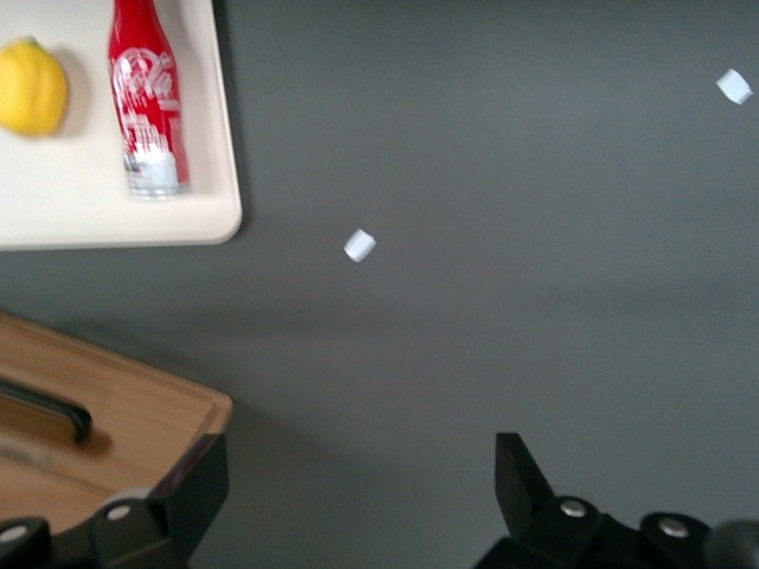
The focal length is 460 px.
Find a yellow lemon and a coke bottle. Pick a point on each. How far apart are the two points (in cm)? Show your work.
Yellow lemon: at (32, 84), depth ≈ 37.4 cm
Coke bottle: at (145, 91), depth ≈ 36.8 cm
Gap in the image plane ≈ 9.7 cm
Depth gap = 37.4 - 36.8 = 0.6 cm
Distance = √(gap in the image plane² + depth gap²) = √(9.7² + 0.6²) = 9.7 cm
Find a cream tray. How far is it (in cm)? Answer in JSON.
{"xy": [71, 212], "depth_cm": 45.0}
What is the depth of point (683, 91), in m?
0.417
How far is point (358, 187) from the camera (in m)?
0.444
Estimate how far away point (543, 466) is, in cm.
56.5
